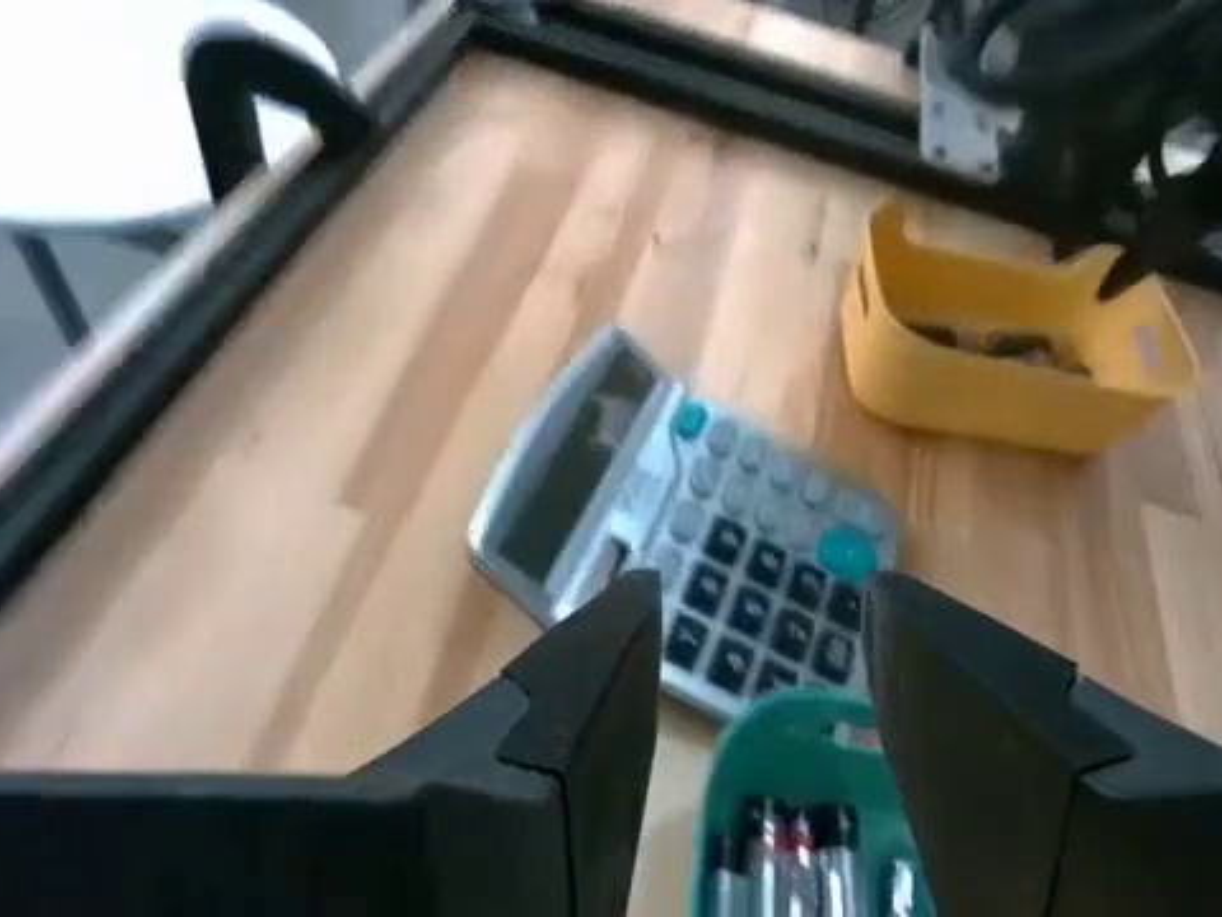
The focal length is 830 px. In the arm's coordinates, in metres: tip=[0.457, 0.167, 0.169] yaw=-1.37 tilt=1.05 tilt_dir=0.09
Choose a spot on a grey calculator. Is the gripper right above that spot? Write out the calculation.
Grey calculator: pixel (637, 482)
Spot straight below the gripper: (625, 906)
Error right in the image ≈ -0.007 m
Error up in the image ≈ 0.133 m
Image right, in the arm's axes = (cos(yaw), sin(yaw)) = (cos(-1.37), sin(-1.37)) = (0.199, -0.980)
Image up, in the arm's axes = (-sin(yaw), cos(yaw)) = (0.980, 0.199)
Move = error right · image right + error up · image up = -0.007 · (0.199, -0.980) + 0.133 · (0.980, 0.199) = (0.129, 0.033) m
Target = tip + move = (0.457, 0.167) + (0.129, 0.033) = (0.586, 0.200) m
Distance to move = √(0.129² + 0.033²) = 0.133 m
Lined up (within 0.02 m)? 0.133 ≥ 0.02, so no
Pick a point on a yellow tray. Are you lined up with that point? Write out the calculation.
Yellow tray: pixel (933, 385)
Spot straight below the gripper: (625, 906)
Error right in the image ≈ 0.120 m
Error up in the image ≈ 0.202 m
Image right, in the arm's axes = (cos(yaw), sin(yaw)) = (cos(-1.37), sin(-1.37)) = (0.199, -0.980)
Image up, in the arm's axes = (-sin(yaw), cos(yaw)) = (0.980, 0.199)
Move = error right · image right + error up · image up = 0.120 · (0.199, -0.980) + 0.202 · (0.980, 0.199) = (0.222, -0.077) m
Target = tip + move = (0.457, 0.167) + (0.222, -0.077) = (0.679, 0.090) m
Distance to move = √(0.222² + (-0.077)²) = 0.235 m
Lined up (within 0.02 m)? 0.235 ≥ 0.02, so no
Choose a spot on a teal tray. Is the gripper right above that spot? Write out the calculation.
Teal tray: pixel (785, 755)
Spot straight below the gripper: (625, 906)
Error right in the image ≈ 0.042 m
Error up in the image ≈ 0.035 m
Image right, in the arm's axes = (cos(yaw), sin(yaw)) = (cos(-1.37), sin(-1.37)) = (0.199, -0.980)
Image up, in the arm's axes = (-sin(yaw), cos(yaw)) = (0.980, 0.199)
Move = error right · image right + error up · image up = 0.042 · (0.199, -0.980) + 0.035 · (0.980, 0.199) = (0.043, -0.034) m
Target = tip + move = (0.457, 0.167) + (0.043, -0.034) = (0.500, 0.133) m
Distance to move = √(0.043² + (-0.034)²) = 0.055 m
Lined up (within 0.02 m)? 0.055 ≥ 0.02, so no
